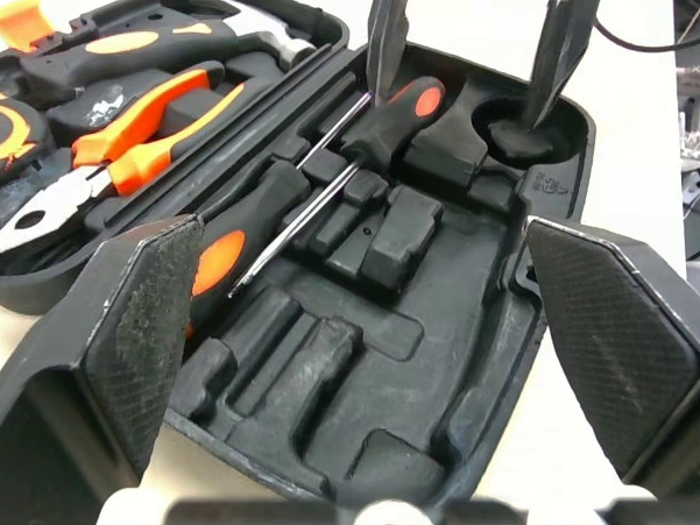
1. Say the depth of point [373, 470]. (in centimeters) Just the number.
15.0
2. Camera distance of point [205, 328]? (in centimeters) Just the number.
17.3
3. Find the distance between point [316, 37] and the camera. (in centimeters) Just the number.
30.6
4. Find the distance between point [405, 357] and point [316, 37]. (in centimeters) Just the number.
23.3
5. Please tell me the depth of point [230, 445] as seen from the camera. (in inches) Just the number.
5.5
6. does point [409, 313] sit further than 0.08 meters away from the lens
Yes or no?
yes
